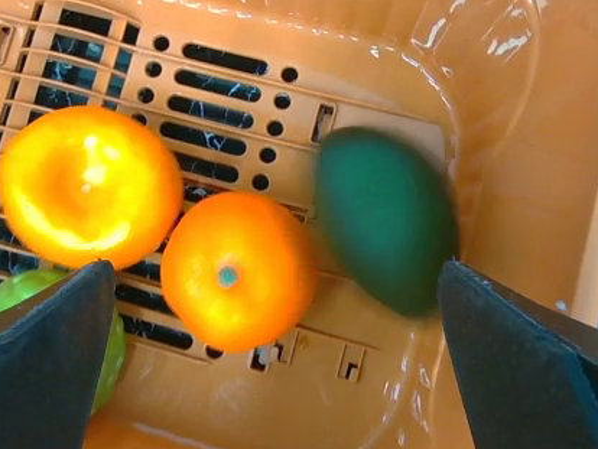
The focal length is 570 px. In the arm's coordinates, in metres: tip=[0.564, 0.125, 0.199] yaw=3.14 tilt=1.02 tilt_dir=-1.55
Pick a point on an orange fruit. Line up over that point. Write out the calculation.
Orange fruit: pixel (239, 266)
Spot straight below the gripper: (287, 280)
Gap right in the picture: about -0.022 m
Gap up in the picture: about 0.006 m
Picture right, in the arm's axes = (cos(yaw), sin(yaw)) = (cos(3.14), sin(3.14)) = (-1.000, 0.002)
Picture up, in the arm's axes = (-sin(yaw), cos(yaw)) = (-0.002, -1.000)
Move = gap right * picture right + gap up * picture up = -0.022 * (-1.000, 0.002) + 0.006 * (-0.002, -1.000) = (0.022, -0.006) m
Goal = tip + move = (0.564, 0.125) + (0.022, -0.006) = (0.586, 0.119) m
Length of the move = sqrt(0.022^2 + (-0.006)^2) = 0.023 m
Lined up already (within 0.02 m)? 0.023 >= 0.02, so no
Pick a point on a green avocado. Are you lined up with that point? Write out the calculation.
Green avocado: pixel (386, 212)
Spot straight below the gripper: (287, 280)
Gap right in the picture: about 0.045 m
Gap up in the picture: about 0.029 m
Picture right, in the arm's axes = (cos(yaw), sin(yaw)) = (cos(3.14), sin(3.14)) = (-1.000, 0.002)
Picture up, in the arm's axes = (-sin(yaw), cos(yaw)) = (-0.002, -1.000)
Move = gap right * picture right + gap up * picture up = 0.045 * (-1.000, 0.002) + 0.029 * (-0.002, -1.000) = (-0.045, -0.029) m
Goal = tip + move = (0.564, 0.125) + (-0.045, -0.029) = (0.519, 0.096) m
Length of the move = sqrt((-0.045)^2 + (-0.029)^2) = 0.054 m
Lined up (within 0.02 m)? 0.054 >= 0.02, so no
